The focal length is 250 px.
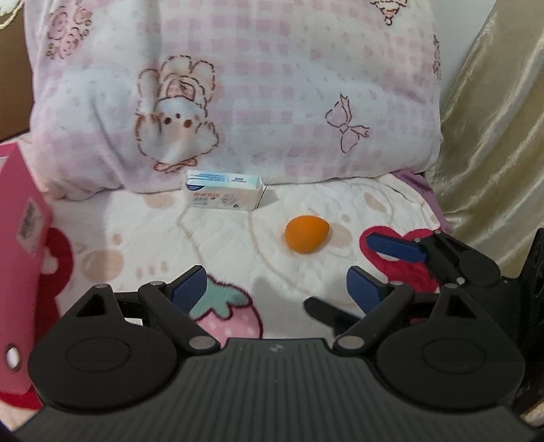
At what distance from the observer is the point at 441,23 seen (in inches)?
15.94

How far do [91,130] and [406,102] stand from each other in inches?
16.31

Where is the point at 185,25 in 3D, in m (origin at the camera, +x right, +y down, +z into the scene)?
(-0.097, -0.200, 0.210)

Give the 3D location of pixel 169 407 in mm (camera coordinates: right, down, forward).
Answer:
(-22, 41, 37)

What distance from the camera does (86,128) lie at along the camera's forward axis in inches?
7.76

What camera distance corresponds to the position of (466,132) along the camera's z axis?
0.56 m

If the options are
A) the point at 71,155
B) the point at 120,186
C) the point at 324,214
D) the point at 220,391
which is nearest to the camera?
the point at 220,391

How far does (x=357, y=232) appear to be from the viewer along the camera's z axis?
31.5 cm

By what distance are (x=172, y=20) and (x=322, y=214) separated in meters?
0.30

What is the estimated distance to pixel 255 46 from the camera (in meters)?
0.24

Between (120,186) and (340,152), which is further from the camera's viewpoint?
(340,152)

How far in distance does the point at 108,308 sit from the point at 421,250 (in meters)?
0.22

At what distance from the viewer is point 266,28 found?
0.775 ft

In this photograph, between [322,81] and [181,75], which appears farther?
[322,81]

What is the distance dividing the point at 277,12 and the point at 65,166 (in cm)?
29.5

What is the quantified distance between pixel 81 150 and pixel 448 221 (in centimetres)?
84.8

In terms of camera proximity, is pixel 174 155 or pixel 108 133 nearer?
pixel 108 133

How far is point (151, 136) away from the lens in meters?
0.23

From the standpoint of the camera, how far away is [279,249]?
27.1cm

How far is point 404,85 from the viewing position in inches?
12.25

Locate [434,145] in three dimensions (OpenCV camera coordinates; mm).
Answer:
(293, -117, 390)

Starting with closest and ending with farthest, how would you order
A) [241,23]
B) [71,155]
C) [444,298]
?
[444,298], [71,155], [241,23]

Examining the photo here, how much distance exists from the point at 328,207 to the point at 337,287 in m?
0.11
